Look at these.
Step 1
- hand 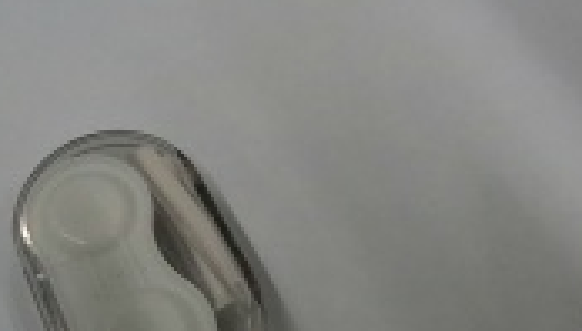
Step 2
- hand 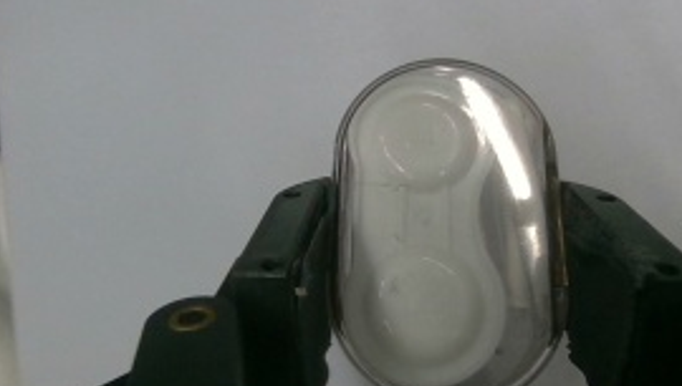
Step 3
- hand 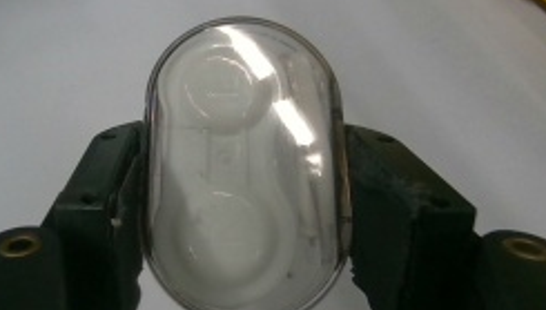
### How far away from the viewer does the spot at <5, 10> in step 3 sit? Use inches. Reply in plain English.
Somewhere near 10.9 inches.

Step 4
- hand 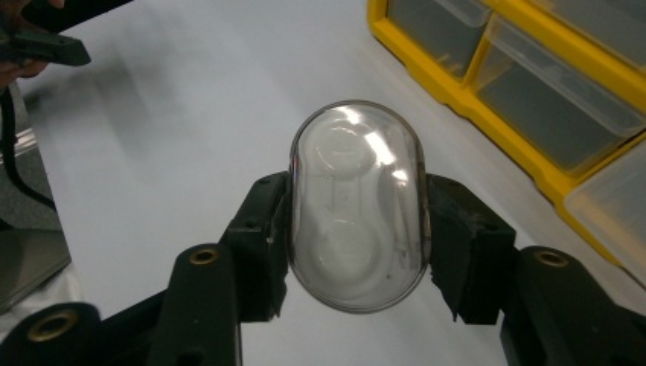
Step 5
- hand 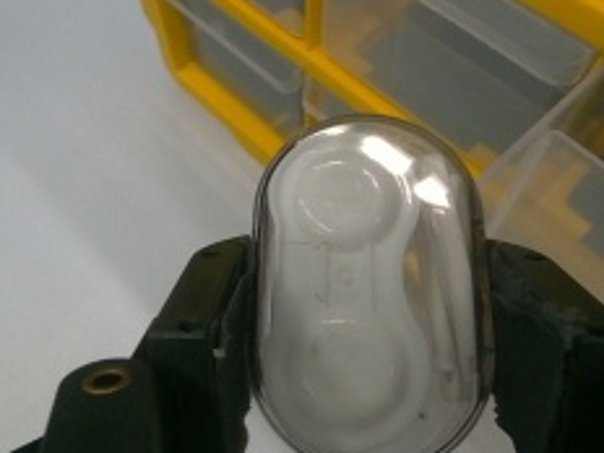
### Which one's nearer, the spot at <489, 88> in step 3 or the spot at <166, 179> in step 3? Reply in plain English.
Going with the spot at <166, 179> in step 3.

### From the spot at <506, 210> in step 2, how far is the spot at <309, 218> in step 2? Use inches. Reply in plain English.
1.2 inches

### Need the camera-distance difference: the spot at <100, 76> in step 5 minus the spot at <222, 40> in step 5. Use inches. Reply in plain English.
It's 4.6 inches deeper.

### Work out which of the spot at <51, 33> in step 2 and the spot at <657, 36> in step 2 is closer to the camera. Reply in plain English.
That would be the spot at <657, 36> in step 2.

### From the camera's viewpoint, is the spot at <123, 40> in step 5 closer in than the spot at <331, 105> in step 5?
No

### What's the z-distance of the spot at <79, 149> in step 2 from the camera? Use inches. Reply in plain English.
Close to 7.0 inches.

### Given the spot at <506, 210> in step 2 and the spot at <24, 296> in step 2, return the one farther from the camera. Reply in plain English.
It's the spot at <24, 296> in step 2.

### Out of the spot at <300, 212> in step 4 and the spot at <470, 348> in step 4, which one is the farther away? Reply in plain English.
The spot at <470, 348> in step 4 is the more distant one.

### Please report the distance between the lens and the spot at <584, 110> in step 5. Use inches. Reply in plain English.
Roughly 7.5 inches.

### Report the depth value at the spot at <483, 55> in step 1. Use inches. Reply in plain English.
I'd estimate 7.7 inches.

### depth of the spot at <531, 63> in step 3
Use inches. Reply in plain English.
The camera is 11.2 inches from the spot at <531, 63> in step 3.

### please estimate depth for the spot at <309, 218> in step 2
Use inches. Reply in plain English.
It's 3.5 inches away.

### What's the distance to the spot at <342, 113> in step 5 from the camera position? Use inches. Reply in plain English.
Depth: 11.2 inches.

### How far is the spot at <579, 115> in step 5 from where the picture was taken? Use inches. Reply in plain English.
That's 7.5 inches.

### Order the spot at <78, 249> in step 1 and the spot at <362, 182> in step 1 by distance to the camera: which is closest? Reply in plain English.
It's the spot at <78, 249> in step 1.

